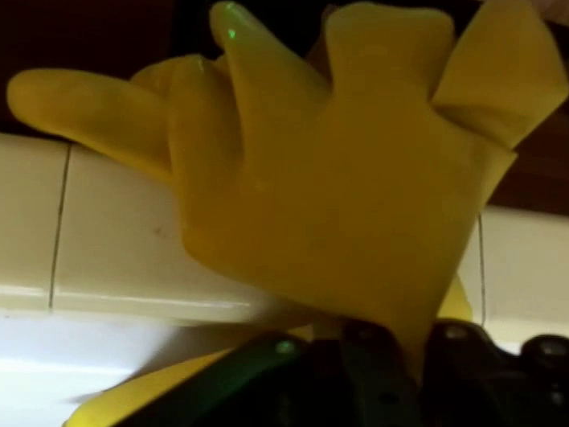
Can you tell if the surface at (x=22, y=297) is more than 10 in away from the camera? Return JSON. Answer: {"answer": false}
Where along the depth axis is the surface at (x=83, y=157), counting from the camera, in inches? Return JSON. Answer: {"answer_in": 7.4}
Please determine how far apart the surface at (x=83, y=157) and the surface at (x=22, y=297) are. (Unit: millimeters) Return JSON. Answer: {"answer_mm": 48}
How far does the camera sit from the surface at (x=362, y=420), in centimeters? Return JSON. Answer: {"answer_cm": 9.1}
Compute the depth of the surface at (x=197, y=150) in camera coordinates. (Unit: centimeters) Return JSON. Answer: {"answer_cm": 16.0}
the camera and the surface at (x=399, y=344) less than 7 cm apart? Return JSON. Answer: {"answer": false}
